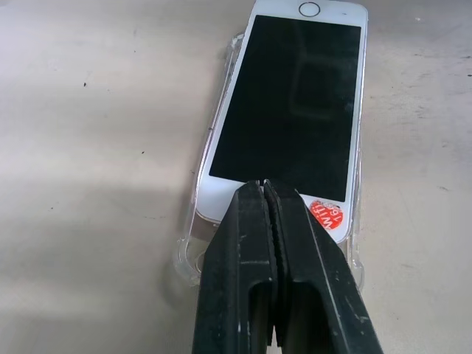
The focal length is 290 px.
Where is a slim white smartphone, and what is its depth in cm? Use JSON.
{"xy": [287, 123], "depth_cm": 11.7}
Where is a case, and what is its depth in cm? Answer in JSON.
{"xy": [199, 230], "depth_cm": 10.3}
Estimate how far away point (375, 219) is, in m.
0.105
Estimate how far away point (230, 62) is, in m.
0.141
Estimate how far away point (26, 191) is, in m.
0.111
